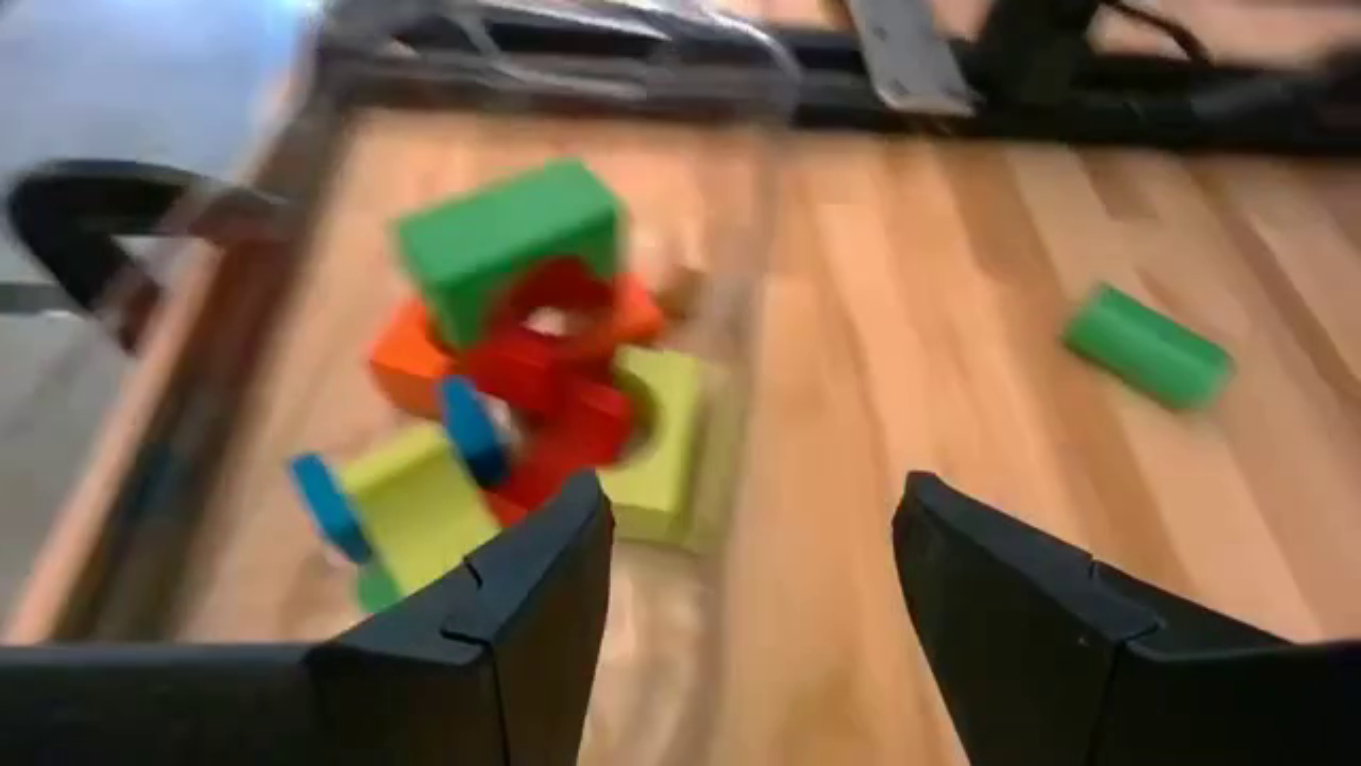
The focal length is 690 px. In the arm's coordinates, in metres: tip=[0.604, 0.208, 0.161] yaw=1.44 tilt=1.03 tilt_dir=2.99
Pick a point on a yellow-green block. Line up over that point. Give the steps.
Yellow-green block: pixel (428, 520)
Spot straight below the gripper: (709, 713)
Offset right in the picture: about -0.071 m
Offset up in the picture: about 0.028 m
Picture right, in the arm's axes = (cos(yaw), sin(yaw)) = (cos(1.44), sin(1.44)) = (0.130, 0.991)
Picture up, in the arm's axes = (-sin(yaw), cos(yaw)) = (-0.991, 0.130)
Move = offset right * picture right + offset up * picture up = -0.071 * (0.130, 0.991) + 0.028 * (-0.991, 0.130) = (-0.037, -0.067) m
Target = tip + move = (0.604, 0.208) + (-0.037, -0.067) = (0.567, 0.141) m
Distance to move = sqrt((-0.037)^2 + (-0.067)^2) = 0.077 m
Already lined up (within 0.02 m)? 0.077 >= 0.02, so no
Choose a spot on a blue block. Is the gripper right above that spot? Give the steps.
Blue block: pixel (471, 428)
Spot straight below the gripper: (709, 713)
Offset right in the picture: about -0.071 m
Offset up in the picture: about 0.063 m
Picture right, in the arm's axes = (cos(yaw), sin(yaw)) = (cos(1.44), sin(1.44)) = (0.130, 0.991)
Picture up, in the arm's axes = (-sin(yaw), cos(yaw)) = (-0.991, 0.130)
Move = offset right * picture right + offset up * picture up = -0.071 * (0.130, 0.991) + 0.063 * (-0.991, 0.130) = (-0.072, -0.062) m
Target = tip + move = (0.604, 0.208) + (-0.072, -0.062) = (0.532, 0.146) m
Distance to move = sqrt((-0.072)^2 + (-0.062)^2) = 0.095 m
Lined up (within 0.02 m)? 0.095 >= 0.02, so no
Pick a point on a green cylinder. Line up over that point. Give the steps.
Green cylinder: pixel (1164, 360)
Spot straight below the gripper: (709, 713)
Offset right in the picture: about 0.190 m
Offset up in the picture: about 0.131 m
Picture right, in the arm's axes = (cos(yaw), sin(yaw)) = (cos(1.44), sin(1.44)) = (0.130, 0.991)
Picture up, in the arm's axes = (-sin(yaw), cos(yaw)) = (-0.991, 0.130)
Move = offset right * picture right + offset up * picture up = 0.190 * (0.130, 0.991) + 0.131 * (-0.991, 0.130) = (-0.105, 0.205) m
Target = tip + move = (0.604, 0.208) + (-0.105, 0.205) = (0.499, 0.413) m
Distance to move = sqrt((-0.105)^2 + 0.205^2) = 0.230 m
Already lined up (within 0.02 m)? 0.230 >= 0.02, so no
